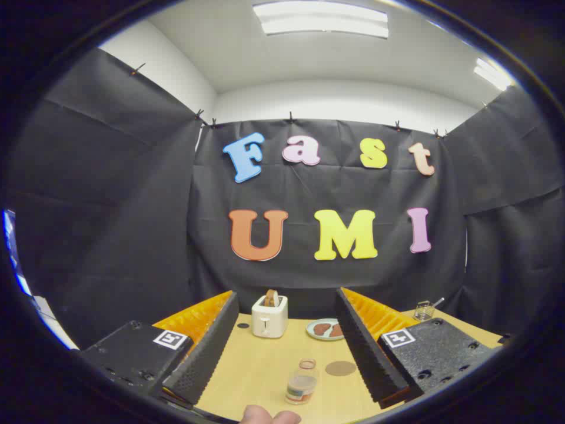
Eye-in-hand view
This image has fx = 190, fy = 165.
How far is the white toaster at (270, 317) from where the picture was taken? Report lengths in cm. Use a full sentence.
The camera sees the white toaster at (270, 317) at a depth of 62.1 centimetres.

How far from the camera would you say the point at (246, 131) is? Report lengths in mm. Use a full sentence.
The range from the camera to the point at (246, 131) is 1258 millimetres.

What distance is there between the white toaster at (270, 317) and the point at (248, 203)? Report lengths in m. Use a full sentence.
Going straight from the white toaster at (270, 317) to the point at (248, 203) covers 0.710 metres.

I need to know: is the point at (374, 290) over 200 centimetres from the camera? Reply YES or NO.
NO

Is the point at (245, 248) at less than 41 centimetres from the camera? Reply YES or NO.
NO

